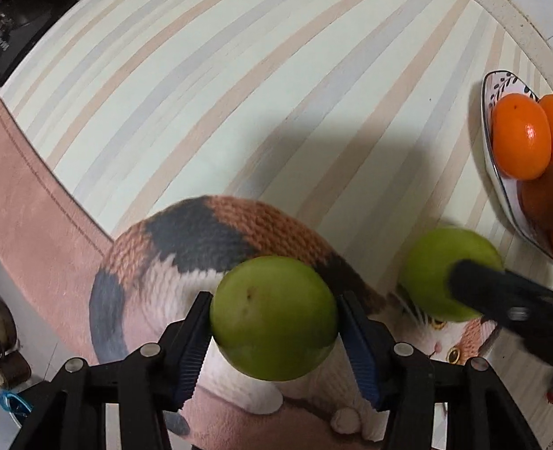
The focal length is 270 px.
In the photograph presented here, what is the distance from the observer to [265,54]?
0.15 meters

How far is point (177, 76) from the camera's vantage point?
0.15 metres

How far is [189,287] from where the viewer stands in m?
0.14

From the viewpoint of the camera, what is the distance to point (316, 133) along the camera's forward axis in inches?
6.07

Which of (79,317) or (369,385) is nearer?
(369,385)

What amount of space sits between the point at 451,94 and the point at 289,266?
7.71 inches

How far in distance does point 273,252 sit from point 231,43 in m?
0.14

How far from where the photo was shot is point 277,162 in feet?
0.49

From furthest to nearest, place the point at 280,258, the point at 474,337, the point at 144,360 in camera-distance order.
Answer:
1. the point at 474,337
2. the point at 280,258
3. the point at 144,360

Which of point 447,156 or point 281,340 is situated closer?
point 281,340

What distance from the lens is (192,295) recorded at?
141mm

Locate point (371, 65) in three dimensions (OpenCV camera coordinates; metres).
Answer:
(0.069, -0.115, 0.163)

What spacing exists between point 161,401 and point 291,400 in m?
0.11

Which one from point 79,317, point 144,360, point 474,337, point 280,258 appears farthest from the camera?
point 474,337

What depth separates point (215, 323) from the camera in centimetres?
9.5

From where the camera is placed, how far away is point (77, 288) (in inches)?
5.25

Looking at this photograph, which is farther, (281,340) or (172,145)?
(172,145)

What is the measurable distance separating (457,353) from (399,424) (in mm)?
158

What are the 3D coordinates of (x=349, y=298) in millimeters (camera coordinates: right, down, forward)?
(30, 30, 106)

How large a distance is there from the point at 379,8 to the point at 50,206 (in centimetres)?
30.3

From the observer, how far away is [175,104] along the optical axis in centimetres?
14.7

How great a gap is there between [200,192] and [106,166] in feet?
0.21

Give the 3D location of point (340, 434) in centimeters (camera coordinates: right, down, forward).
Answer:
(4.4, 14.2, 14.1)
